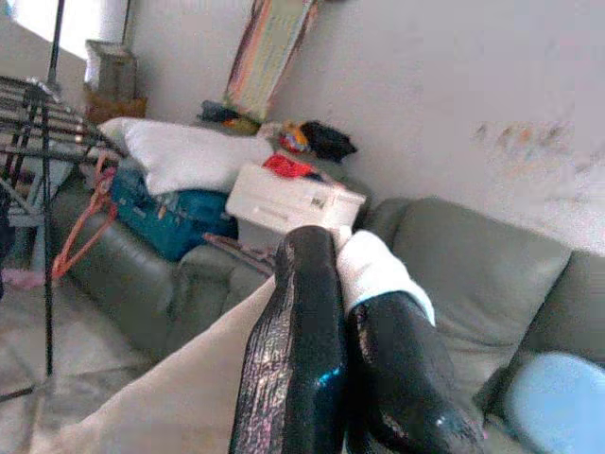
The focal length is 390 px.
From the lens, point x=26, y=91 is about forty-four inches away.
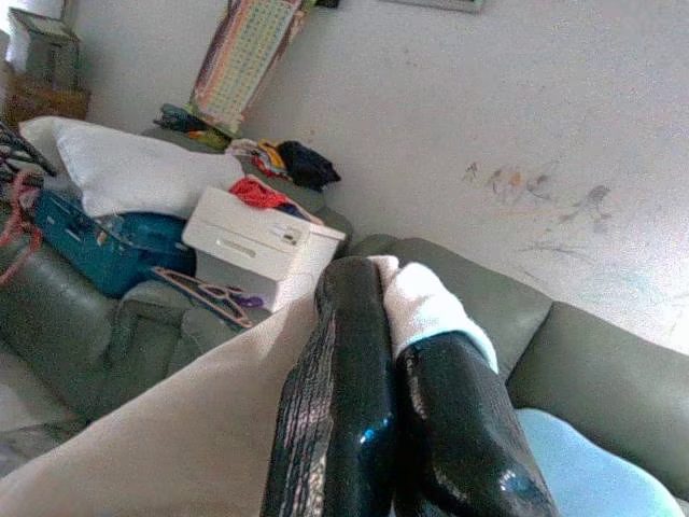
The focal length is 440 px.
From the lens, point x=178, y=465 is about three inches away.
